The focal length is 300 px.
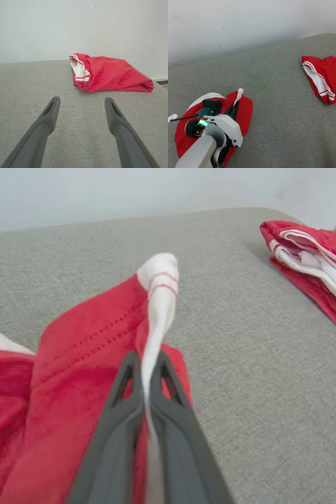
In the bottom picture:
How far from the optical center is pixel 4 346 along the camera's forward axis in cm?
13.2

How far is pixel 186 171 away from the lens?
1.895 feet

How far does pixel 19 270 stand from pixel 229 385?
187 millimetres

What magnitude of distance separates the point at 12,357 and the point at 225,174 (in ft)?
2.182

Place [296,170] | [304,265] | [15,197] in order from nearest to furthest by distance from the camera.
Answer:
[304,265] → [15,197] → [296,170]

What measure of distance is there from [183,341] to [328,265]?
194mm

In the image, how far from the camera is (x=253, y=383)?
0.223 metres

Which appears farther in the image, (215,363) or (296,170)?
(296,170)

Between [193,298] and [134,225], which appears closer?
[193,298]

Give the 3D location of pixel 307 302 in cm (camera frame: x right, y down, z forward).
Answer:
(14.5, -3.6, 33.2)

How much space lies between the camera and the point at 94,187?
0.483 meters

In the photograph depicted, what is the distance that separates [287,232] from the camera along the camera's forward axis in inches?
12.81

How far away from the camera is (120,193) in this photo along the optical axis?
0.522 m

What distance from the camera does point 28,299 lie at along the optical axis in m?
0.215

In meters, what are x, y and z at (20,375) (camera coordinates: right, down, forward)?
(-0.068, 0.019, 0.134)

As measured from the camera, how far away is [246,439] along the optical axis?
19.1 centimetres

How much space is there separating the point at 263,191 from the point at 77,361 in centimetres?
82.1

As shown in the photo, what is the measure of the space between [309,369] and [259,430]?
0.287ft

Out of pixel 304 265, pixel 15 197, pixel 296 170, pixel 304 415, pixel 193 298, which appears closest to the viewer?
pixel 304 415

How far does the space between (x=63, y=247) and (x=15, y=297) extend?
8.9cm

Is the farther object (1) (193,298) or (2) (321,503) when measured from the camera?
(1) (193,298)

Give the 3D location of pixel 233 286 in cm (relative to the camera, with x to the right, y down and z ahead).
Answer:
(6.3, -4.9, 30.5)

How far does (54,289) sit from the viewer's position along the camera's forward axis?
0.750 feet
